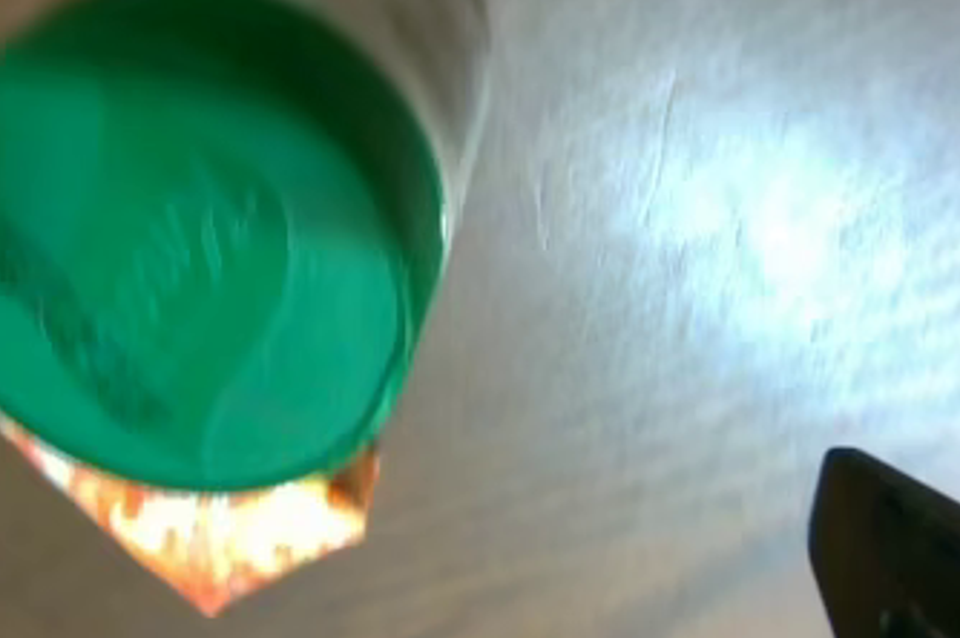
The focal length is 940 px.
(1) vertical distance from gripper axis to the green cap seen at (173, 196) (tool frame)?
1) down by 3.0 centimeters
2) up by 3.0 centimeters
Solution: 2
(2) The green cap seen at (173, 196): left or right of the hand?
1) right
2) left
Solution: 2
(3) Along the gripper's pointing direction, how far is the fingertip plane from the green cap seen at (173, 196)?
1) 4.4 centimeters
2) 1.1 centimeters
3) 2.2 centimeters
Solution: 3
